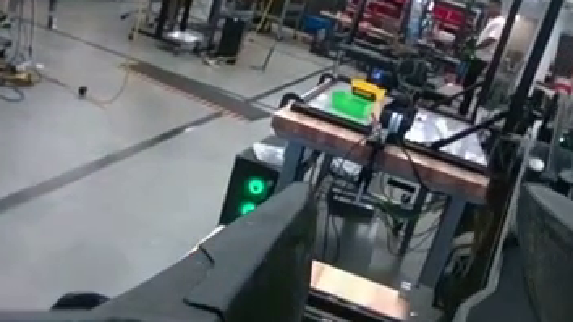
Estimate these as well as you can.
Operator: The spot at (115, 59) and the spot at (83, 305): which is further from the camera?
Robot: The spot at (115, 59).
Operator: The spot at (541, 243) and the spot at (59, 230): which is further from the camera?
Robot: The spot at (59, 230).
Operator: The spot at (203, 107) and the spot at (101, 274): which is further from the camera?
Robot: The spot at (203, 107).
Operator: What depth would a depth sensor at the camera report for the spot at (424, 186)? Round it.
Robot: ~1.7 m.
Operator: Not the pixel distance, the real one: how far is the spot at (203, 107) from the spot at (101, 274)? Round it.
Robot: ~2.6 m.
